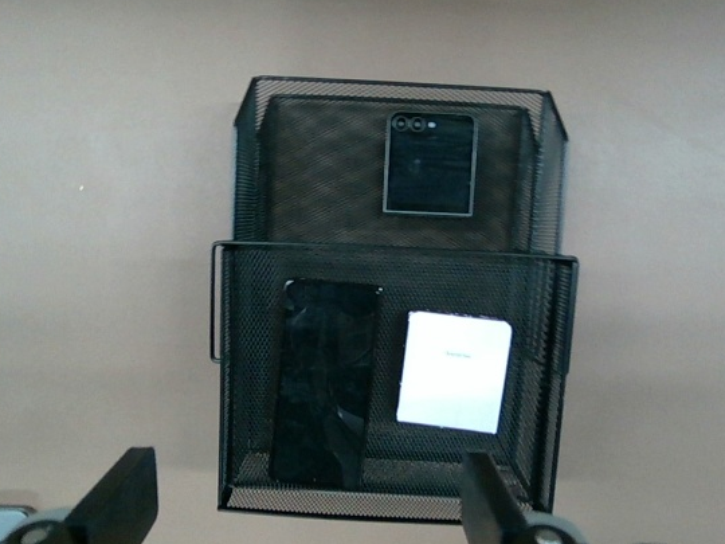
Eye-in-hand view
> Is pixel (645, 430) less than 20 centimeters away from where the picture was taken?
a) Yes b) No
b
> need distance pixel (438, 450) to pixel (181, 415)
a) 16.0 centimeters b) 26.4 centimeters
b
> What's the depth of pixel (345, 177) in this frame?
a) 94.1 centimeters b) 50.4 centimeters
b
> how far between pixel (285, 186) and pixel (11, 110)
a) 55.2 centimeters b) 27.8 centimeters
b
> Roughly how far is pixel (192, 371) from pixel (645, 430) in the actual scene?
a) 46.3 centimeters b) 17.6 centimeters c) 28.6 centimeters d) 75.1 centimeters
a
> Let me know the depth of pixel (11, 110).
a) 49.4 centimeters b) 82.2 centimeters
a
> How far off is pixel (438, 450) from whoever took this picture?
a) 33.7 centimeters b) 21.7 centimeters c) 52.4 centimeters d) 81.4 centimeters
c
